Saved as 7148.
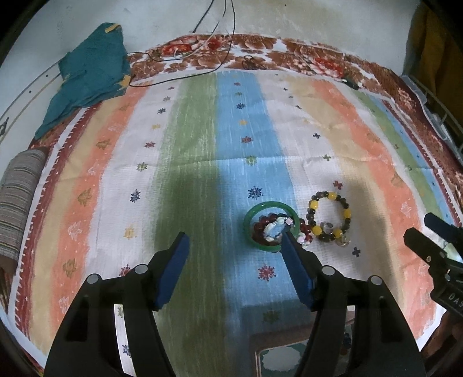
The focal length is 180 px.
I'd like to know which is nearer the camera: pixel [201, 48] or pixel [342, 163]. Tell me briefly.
Pixel [342, 163], by the look of it.
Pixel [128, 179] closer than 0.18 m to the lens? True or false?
False.
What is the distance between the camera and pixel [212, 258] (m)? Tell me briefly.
Estimated at 0.207 m.
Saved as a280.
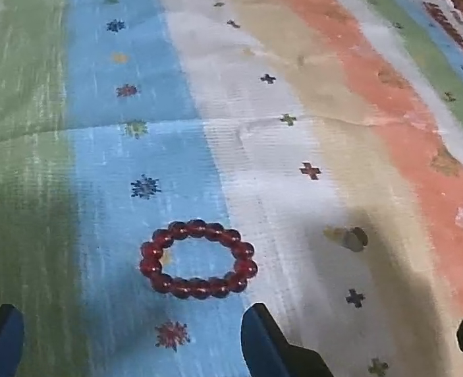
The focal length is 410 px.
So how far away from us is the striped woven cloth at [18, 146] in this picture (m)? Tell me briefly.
0.293 m or so.
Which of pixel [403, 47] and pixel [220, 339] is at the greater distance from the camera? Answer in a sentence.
Pixel [403, 47] sits farther back.
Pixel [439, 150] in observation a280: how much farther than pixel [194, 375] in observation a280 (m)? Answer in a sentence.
I'd say 0.202 m.
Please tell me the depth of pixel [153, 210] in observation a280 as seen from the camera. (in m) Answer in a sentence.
That's 0.291 m.
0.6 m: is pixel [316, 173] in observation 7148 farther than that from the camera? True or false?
False.
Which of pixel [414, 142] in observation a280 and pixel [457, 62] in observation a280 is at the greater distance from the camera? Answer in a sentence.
Pixel [457, 62] in observation a280 sits farther back.
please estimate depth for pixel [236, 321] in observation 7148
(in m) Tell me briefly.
Roughly 0.165 m from the viewpoint.
